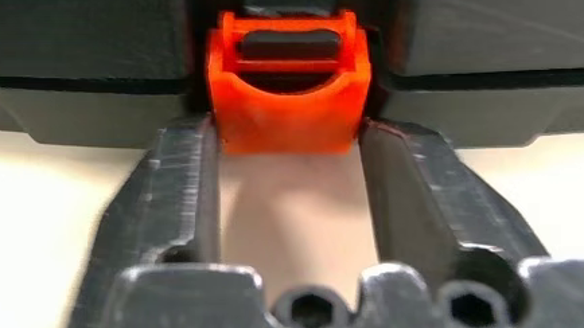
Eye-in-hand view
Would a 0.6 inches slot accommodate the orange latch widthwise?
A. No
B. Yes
A. No
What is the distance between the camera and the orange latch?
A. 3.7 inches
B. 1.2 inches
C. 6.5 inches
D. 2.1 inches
A. 3.7 inches
